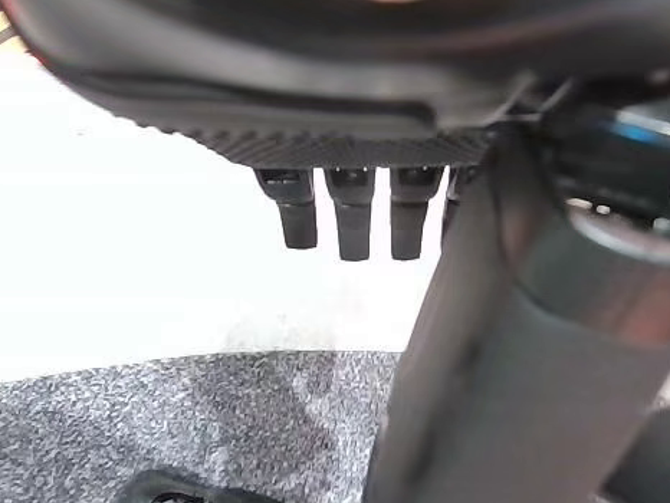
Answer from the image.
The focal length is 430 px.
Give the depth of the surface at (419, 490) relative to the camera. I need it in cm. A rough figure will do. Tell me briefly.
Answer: Close to 7 centimeters.
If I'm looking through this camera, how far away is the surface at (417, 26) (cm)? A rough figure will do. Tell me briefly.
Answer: The surface at (417, 26) sits about 5 centimeters away.
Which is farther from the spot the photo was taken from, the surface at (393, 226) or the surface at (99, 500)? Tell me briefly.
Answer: The surface at (99, 500) is the more distant one.
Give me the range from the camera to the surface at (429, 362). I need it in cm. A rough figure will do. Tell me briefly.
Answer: Maybe 6 centimeters.
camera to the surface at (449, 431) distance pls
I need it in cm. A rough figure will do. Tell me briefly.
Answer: Somewhere near 6 centimeters.
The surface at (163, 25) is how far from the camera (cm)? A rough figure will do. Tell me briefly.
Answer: Maybe 5 centimeters.
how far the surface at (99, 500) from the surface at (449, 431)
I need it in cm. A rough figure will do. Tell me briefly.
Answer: Just about 53 centimeters.
